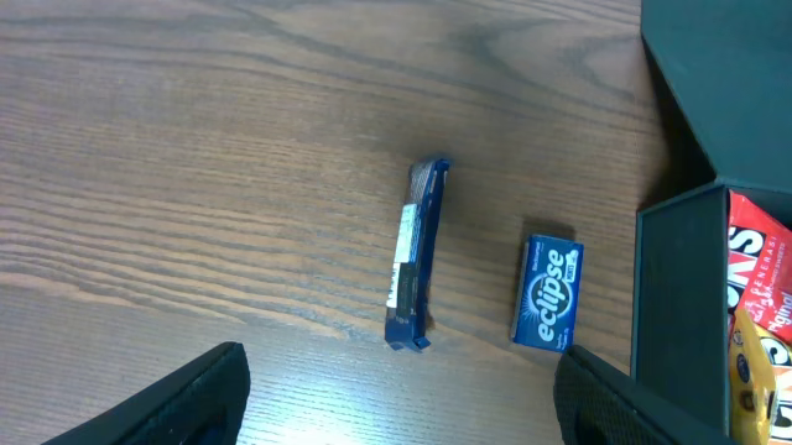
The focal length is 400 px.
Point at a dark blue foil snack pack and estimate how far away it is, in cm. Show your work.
Pixel: (408, 296)
Edges: (404, 346), (427, 160)
Apparent span = √((427 - 404)² + (346 - 160)²) = 187 px
Real span ≈ 13.3 cm
Depth = focal length · real span / apparent span = 400 · 13.3 / 187 = 28.4 cm
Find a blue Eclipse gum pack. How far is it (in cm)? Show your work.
Pixel: (542, 326)
Edges: (540, 347), (557, 238)
Apparent span = √((557 - 540)² + (347 - 238)²) = 110 px
Real span ≈ 7.5 cm
Depth = focal length · real span / apparent span = 400 · 7.5 / 110 = 27.3 cm
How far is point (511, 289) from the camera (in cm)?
29.7
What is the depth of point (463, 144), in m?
0.321
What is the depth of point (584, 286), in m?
0.299
